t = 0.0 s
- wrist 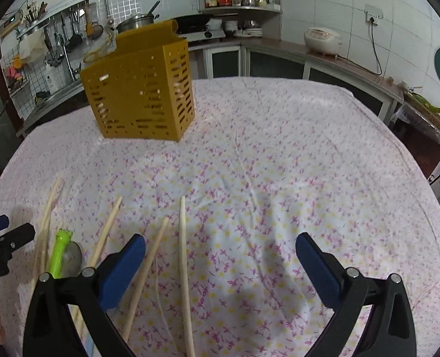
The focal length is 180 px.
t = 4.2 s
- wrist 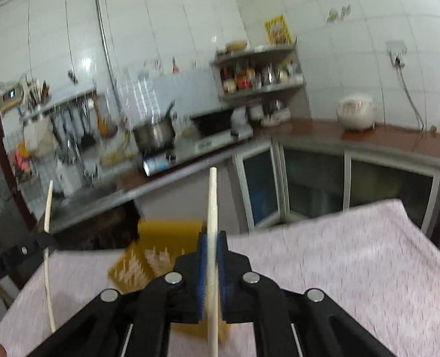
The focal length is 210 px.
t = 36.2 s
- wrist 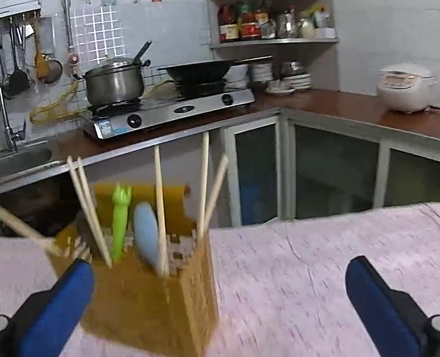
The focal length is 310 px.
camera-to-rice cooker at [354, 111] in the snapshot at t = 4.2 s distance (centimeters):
92.8
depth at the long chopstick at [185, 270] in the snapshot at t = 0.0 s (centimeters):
13.1
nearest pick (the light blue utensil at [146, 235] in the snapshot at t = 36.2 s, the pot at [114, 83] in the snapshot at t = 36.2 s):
light blue utensil
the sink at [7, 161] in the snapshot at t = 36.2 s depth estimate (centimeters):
102.1
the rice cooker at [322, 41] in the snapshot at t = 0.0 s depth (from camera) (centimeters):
75.7
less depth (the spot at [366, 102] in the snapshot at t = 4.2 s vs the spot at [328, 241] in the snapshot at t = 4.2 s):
spot at [328, 241] in the snapshot at t = 4.2 s
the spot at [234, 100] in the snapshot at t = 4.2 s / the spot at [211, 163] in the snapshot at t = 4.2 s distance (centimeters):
87.2
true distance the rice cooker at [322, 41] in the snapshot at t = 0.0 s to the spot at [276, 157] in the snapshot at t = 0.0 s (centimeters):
114.8
